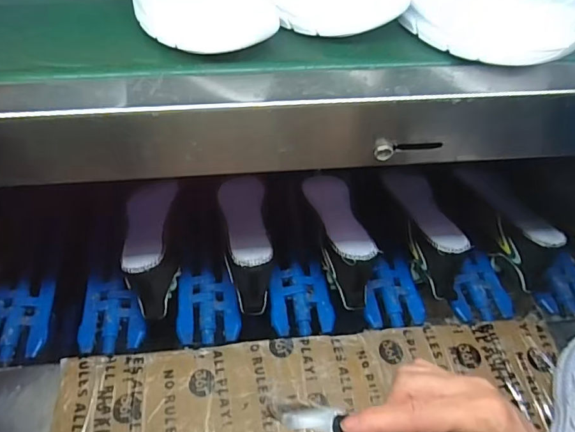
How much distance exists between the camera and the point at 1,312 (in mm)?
651

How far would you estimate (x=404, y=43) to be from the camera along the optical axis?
39.3 centimetres

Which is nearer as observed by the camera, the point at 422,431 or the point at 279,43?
the point at 422,431

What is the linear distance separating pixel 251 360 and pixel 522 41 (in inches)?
18.52

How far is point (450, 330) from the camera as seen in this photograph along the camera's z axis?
67.0 centimetres

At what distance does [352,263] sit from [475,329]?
21.0 centimetres

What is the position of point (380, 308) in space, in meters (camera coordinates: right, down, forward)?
(0.141, 0.141, 0.711)

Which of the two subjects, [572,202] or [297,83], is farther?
[572,202]

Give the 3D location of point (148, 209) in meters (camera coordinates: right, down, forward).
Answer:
(-0.223, -0.011, 0.708)

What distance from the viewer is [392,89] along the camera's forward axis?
1.157 feet

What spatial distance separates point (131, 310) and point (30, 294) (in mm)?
159

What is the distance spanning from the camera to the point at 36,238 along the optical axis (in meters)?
0.794

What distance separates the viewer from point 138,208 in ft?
2.353

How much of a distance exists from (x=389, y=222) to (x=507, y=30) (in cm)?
44.8

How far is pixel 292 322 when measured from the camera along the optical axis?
2.259 ft

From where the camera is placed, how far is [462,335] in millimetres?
667

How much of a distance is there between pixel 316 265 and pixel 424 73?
434mm

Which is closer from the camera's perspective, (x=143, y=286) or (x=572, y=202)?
(x=143, y=286)

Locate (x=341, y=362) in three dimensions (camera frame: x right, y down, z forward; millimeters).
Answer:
(70, 194, 615)

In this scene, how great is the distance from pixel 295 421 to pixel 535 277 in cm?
56.3

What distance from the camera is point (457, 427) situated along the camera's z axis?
285mm

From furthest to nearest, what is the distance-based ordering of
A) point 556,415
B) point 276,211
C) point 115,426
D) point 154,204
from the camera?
point 276,211
point 154,204
point 556,415
point 115,426

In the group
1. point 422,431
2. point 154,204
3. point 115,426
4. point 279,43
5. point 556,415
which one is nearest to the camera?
point 422,431
